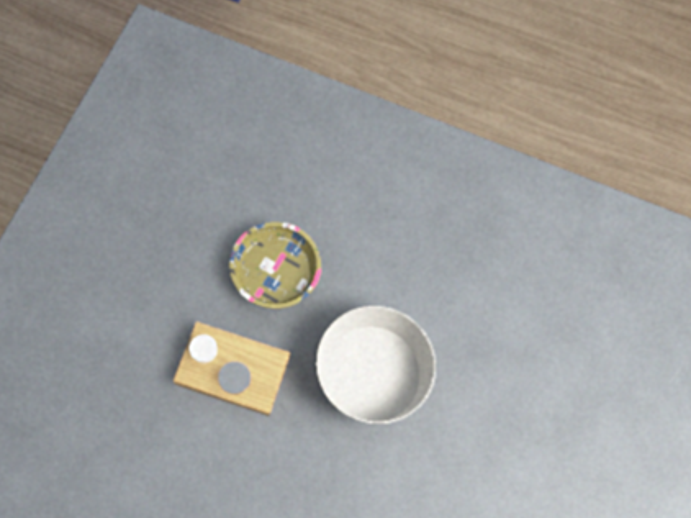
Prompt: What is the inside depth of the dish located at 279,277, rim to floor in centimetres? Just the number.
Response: 1.8

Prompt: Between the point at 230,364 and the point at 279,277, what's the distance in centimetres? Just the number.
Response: 12.2

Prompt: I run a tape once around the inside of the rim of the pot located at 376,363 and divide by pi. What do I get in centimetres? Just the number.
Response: 12.5

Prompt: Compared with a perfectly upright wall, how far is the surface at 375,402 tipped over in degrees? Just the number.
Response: 90

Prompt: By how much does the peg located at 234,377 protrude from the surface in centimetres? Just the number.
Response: 0.8

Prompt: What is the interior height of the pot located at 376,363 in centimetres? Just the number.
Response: 4.9

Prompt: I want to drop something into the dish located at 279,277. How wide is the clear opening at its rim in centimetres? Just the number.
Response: 9.5

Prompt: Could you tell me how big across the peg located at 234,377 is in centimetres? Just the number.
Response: 3.6

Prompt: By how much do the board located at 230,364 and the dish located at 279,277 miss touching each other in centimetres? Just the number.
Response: 4.0

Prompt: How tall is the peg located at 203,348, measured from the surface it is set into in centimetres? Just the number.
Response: 1.0

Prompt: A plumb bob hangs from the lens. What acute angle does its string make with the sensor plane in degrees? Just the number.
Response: 69

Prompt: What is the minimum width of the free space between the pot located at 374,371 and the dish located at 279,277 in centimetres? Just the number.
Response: 5.1

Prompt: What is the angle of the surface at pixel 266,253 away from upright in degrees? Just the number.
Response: 90

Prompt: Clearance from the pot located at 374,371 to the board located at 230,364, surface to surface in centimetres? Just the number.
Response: 3.5

